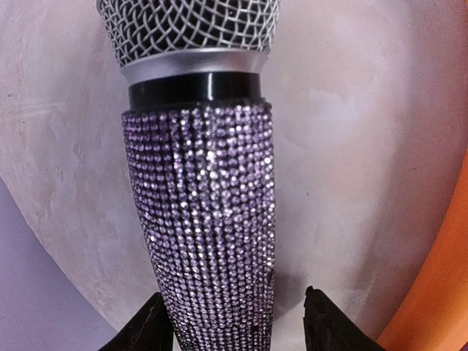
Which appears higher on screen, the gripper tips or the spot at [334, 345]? the gripper tips
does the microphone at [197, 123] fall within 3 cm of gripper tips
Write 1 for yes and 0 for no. 0
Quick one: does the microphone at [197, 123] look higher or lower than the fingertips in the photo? higher
